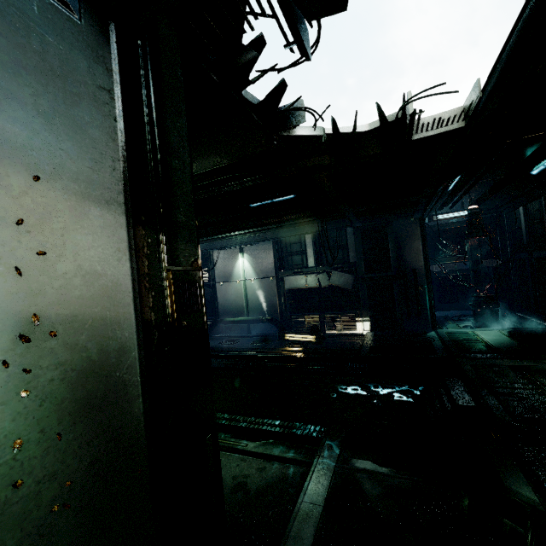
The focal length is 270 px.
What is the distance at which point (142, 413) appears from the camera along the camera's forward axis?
4.02ft

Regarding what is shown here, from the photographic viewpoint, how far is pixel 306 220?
895 centimetres

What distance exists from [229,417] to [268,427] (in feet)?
3.02

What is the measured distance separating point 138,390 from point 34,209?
825 mm

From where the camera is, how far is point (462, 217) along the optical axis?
12.8 m

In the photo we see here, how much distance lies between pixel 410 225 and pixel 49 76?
1131 cm

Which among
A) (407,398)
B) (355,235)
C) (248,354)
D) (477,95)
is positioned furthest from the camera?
(355,235)

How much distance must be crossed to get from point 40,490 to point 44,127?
1224 mm

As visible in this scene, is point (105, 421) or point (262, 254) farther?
point (262, 254)

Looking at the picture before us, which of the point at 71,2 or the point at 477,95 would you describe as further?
the point at 477,95

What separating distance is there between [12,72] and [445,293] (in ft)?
50.4

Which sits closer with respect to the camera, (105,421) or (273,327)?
(105,421)

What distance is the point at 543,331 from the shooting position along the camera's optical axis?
8.55 meters

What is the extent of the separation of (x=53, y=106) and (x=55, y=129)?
0.28 feet

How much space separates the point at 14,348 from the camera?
2.78 feet

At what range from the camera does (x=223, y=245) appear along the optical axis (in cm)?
1283

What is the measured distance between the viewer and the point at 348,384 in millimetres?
7449

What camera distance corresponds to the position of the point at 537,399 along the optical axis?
4625 mm

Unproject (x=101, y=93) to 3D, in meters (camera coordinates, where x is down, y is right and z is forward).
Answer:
(-0.79, -0.76, 1.21)

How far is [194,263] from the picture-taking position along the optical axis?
1.65 metres

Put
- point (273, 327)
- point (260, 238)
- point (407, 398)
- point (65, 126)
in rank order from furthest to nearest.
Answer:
point (273, 327)
point (260, 238)
point (407, 398)
point (65, 126)

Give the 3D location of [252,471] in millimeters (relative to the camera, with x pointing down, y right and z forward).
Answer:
(2709, -285, 3729)

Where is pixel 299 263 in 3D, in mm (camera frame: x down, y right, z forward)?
(-441, 1171, 12281)
